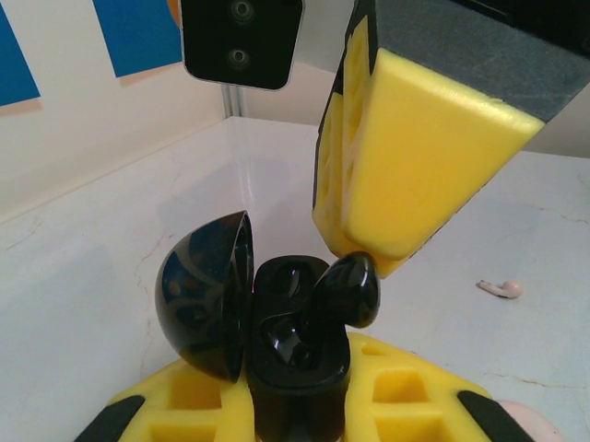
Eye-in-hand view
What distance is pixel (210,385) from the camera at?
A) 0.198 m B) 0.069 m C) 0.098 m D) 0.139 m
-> B) 0.069 m
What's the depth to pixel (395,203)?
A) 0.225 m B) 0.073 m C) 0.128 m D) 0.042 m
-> B) 0.073 m
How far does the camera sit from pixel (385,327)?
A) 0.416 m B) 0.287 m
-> B) 0.287 m
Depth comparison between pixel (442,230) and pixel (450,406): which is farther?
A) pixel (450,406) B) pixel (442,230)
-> B) pixel (442,230)
